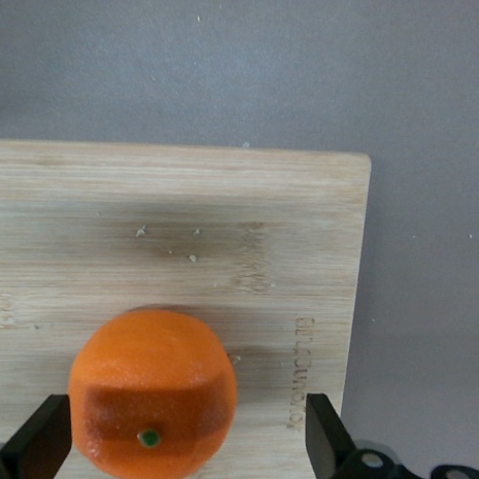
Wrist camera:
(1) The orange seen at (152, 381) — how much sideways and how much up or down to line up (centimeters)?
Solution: left 1.3; up 1.3
